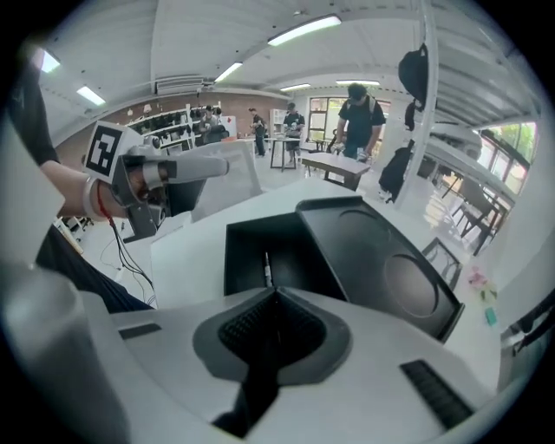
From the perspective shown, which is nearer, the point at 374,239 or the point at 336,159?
the point at 374,239

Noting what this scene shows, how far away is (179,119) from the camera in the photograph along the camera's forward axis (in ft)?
8.130

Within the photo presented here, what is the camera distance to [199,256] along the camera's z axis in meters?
0.222

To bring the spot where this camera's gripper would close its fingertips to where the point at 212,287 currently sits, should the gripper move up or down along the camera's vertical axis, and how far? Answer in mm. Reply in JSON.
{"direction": "down", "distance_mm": 50}

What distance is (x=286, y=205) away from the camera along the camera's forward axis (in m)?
0.362

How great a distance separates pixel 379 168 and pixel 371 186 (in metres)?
1.981

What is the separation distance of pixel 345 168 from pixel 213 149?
3.634 feet

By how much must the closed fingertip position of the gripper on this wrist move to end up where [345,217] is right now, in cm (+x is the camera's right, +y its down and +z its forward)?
(11.3, -6.0, 8.8)

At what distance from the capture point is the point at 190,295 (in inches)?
6.43

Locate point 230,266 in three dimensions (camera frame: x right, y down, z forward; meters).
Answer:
(-0.062, 0.058, 0.156)

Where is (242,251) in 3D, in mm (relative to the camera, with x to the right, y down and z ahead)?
(-61, 51, 209)

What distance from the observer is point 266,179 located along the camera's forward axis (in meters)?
2.694

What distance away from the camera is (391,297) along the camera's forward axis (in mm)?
95

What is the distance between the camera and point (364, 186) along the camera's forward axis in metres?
2.538

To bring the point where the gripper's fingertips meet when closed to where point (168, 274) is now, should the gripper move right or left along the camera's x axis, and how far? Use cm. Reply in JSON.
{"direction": "left", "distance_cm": 19.3}

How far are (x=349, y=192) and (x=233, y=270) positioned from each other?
450 millimetres

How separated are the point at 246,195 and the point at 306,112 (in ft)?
18.332

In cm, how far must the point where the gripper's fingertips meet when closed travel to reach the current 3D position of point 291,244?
13.8

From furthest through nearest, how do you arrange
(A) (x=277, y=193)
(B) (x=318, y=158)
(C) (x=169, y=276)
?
(B) (x=318, y=158)
(A) (x=277, y=193)
(C) (x=169, y=276)

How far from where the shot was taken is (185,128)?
272.3 centimetres

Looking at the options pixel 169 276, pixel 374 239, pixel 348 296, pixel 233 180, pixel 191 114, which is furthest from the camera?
pixel 191 114

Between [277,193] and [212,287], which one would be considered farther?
[277,193]

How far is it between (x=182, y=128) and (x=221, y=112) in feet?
4.622

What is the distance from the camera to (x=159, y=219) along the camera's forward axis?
0.472 feet

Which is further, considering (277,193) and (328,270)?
(277,193)

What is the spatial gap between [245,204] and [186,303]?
27.9 centimetres

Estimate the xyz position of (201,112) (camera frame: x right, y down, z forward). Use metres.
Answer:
(-2.225, -3.141, 2.769)
